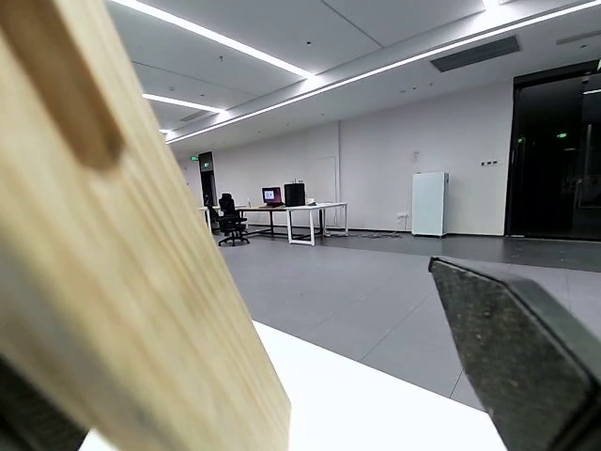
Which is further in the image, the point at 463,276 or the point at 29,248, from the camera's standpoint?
the point at 463,276

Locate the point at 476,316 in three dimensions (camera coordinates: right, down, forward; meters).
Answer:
(0.045, 0.019, 0.073)

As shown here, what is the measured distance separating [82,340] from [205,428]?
33 millimetres

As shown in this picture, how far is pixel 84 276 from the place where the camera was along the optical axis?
4.2 cm

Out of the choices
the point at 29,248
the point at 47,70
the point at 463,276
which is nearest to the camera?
the point at 29,248

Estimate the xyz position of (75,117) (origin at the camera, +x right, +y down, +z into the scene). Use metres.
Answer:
(-0.050, -0.028, 0.064)

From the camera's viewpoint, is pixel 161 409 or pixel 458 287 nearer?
pixel 161 409

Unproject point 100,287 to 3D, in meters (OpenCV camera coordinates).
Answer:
(-0.031, 0.007, 0.044)

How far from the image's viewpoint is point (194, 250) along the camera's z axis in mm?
101

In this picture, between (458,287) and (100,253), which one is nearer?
(100,253)

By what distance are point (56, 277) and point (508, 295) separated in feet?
0.273

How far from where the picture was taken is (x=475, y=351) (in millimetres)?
74

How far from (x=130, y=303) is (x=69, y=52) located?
6.2 centimetres

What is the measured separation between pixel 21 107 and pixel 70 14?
0.115 ft

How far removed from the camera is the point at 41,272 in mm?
37

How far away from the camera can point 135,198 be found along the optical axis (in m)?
0.058

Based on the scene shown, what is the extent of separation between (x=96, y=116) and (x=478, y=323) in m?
0.108

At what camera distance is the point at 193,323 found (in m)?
0.060

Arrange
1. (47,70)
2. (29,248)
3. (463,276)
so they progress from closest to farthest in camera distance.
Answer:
(29,248) < (47,70) < (463,276)

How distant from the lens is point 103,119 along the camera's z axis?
7.2cm

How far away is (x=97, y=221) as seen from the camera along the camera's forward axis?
1.79 inches

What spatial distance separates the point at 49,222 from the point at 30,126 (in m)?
0.029

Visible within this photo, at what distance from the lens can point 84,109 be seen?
0.217 ft
